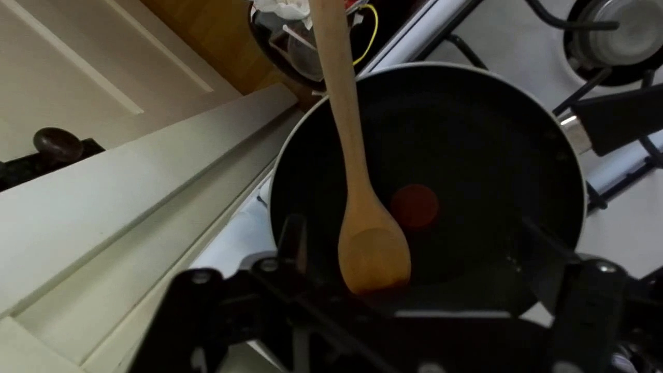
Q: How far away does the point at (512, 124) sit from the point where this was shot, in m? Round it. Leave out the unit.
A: 0.31
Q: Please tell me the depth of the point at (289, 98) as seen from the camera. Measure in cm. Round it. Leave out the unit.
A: 120
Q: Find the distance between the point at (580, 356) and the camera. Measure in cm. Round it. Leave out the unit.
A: 7
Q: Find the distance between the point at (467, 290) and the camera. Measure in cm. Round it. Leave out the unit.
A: 38
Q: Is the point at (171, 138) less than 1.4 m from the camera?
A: Yes.
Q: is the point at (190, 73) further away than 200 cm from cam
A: No.
